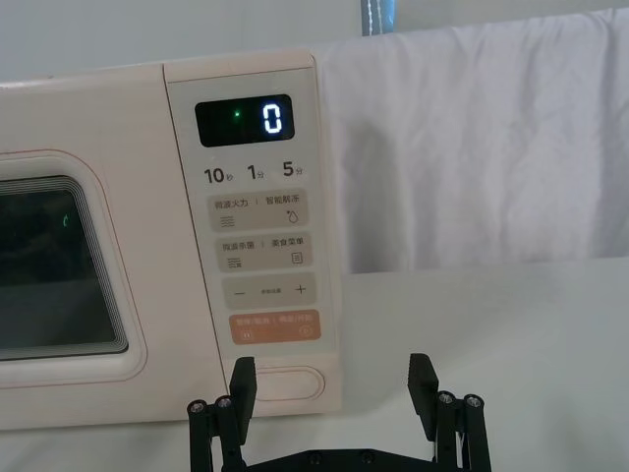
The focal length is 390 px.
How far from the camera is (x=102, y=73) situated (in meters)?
0.208

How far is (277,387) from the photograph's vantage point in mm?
269

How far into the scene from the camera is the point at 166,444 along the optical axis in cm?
27.8

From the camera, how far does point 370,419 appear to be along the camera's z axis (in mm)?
287

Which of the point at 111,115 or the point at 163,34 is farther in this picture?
the point at 163,34

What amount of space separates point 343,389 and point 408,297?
164mm

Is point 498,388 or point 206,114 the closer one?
point 206,114

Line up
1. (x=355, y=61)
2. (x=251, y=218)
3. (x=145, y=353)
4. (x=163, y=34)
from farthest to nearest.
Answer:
(x=163, y=34)
(x=355, y=61)
(x=145, y=353)
(x=251, y=218)

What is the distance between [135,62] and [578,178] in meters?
0.787

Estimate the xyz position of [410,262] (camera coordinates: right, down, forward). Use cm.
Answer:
(15.1, 3.7, 60.4)

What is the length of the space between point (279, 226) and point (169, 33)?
0.665m

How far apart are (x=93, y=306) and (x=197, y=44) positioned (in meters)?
0.622

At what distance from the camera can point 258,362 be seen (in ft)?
0.859

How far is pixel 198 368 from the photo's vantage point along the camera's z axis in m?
0.265

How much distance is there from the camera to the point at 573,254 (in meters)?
0.580

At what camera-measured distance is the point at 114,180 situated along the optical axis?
0.223 metres

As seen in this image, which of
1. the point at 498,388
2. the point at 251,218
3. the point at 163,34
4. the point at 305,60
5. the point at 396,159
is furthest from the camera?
the point at 163,34

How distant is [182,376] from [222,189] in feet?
0.452

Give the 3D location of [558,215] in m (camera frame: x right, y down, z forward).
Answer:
(0.360, -0.033, 0.563)

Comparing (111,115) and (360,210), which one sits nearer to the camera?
(111,115)

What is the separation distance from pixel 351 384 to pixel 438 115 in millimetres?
382

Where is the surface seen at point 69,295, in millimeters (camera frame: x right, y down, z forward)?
(-162, 38, 255)

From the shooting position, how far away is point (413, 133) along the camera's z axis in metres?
0.539
